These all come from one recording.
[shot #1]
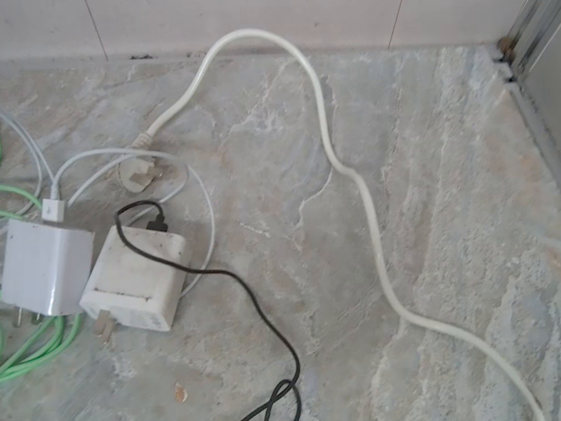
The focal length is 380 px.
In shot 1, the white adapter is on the left.
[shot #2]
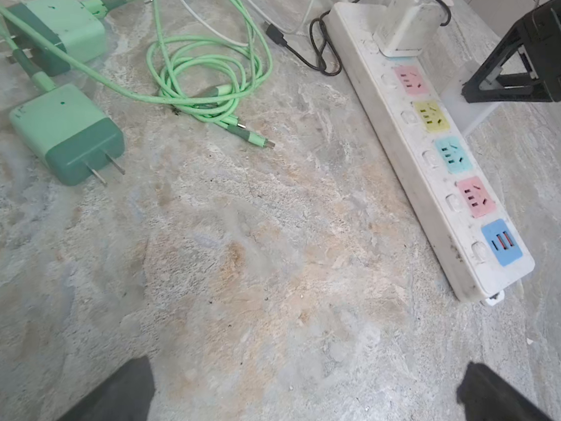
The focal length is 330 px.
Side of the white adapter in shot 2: right.
